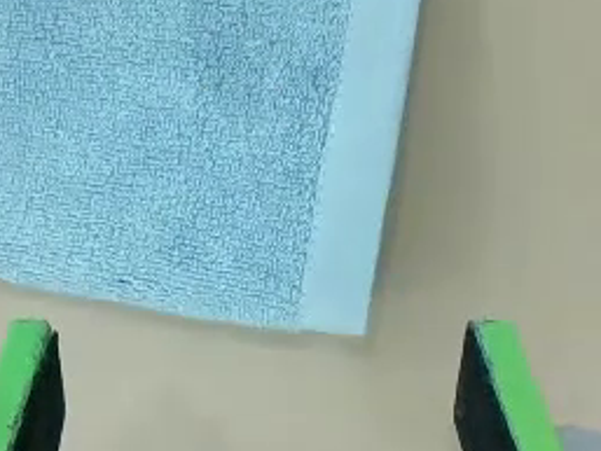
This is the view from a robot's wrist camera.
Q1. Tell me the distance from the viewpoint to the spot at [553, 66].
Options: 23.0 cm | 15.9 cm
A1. 23.0 cm

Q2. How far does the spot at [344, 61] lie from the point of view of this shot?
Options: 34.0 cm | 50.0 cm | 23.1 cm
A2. 23.1 cm

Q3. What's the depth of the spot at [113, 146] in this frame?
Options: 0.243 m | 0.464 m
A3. 0.243 m

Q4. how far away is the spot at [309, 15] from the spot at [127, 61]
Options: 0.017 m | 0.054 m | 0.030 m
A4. 0.054 m

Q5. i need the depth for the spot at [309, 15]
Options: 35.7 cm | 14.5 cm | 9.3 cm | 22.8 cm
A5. 22.8 cm

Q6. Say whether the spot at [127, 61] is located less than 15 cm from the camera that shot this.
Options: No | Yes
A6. No

